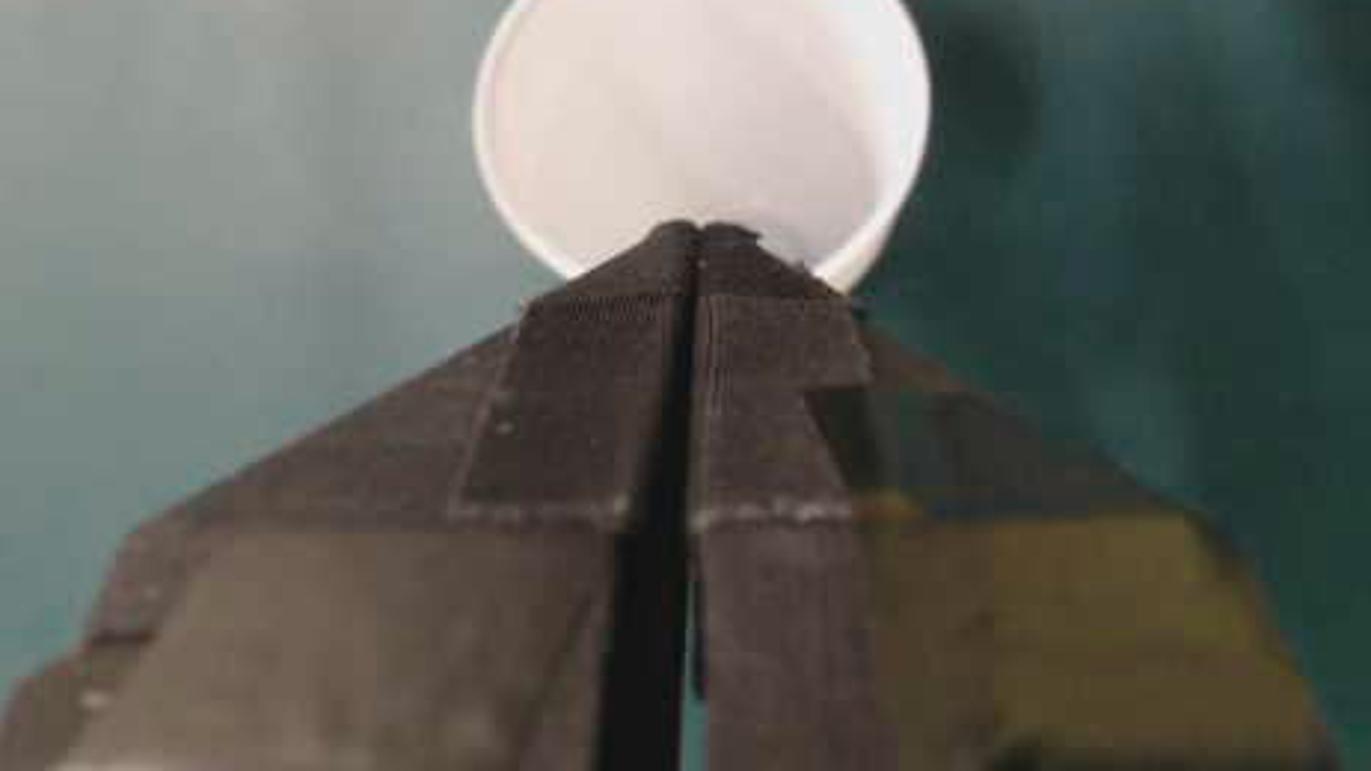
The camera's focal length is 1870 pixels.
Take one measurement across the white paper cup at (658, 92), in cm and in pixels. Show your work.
Actual size ≈ 7.9 cm
Edge pixels: (477, 84), (931, 104)
Size in the image = √((931 - 477)² + (104 - 84)²) = 454 px
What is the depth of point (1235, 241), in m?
0.374
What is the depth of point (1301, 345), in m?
0.363
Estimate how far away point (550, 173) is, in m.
0.344
